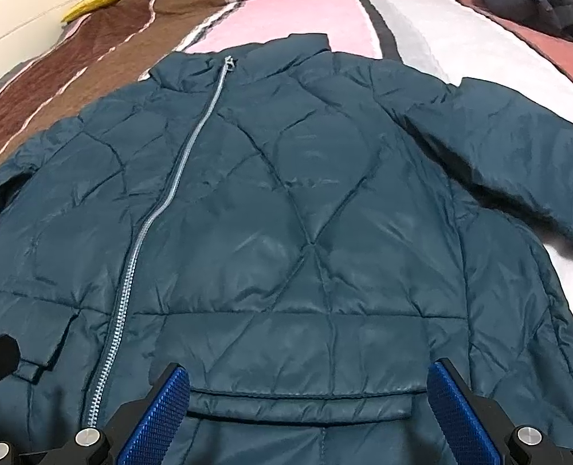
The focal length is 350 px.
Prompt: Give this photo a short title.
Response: Quilted jacket on striped fabric

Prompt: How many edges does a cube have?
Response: 12 edges

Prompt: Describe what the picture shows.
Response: A dark teal quilted jacket with a silver zipper lies spread out on a striped surface, with the tips of a gripper visible at the bottom.

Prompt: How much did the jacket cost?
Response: I can't tell the jacket's price from the photo.

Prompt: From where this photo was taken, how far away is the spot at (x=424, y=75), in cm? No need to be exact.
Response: around 34 centimetres

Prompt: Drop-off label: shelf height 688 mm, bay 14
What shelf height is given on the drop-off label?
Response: The label gives a shelf height of 688 mm.

